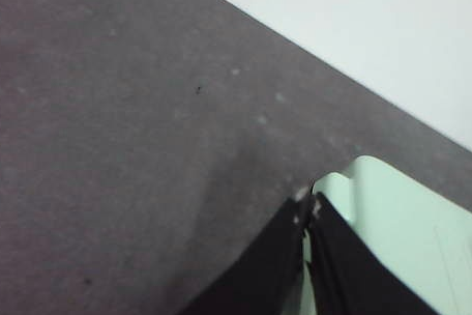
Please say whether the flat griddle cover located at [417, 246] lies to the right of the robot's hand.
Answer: yes
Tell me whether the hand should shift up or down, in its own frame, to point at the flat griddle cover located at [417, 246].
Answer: down
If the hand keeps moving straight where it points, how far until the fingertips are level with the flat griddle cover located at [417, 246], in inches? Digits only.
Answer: 6.2
